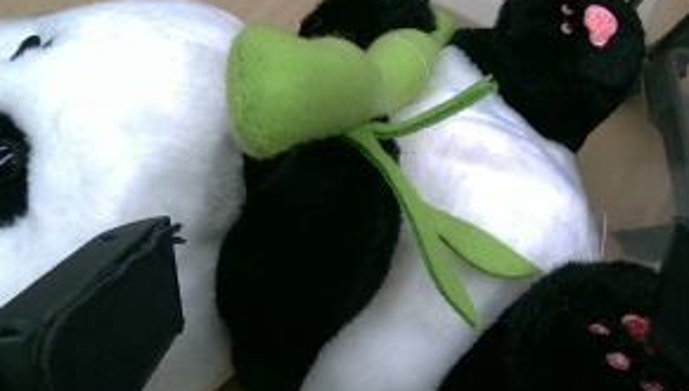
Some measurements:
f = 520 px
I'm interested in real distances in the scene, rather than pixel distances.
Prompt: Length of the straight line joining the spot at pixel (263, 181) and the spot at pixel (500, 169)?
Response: 0.059m

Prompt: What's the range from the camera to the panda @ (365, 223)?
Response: 0.109m

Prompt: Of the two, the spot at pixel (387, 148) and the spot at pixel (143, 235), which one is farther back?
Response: The spot at pixel (387, 148)

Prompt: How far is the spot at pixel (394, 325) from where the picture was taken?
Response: 0.118m

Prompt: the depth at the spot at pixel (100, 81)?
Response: 0.115m

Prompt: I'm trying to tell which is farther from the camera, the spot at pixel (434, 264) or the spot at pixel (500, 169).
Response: The spot at pixel (500, 169)

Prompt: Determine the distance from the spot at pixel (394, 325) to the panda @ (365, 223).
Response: 0.027m

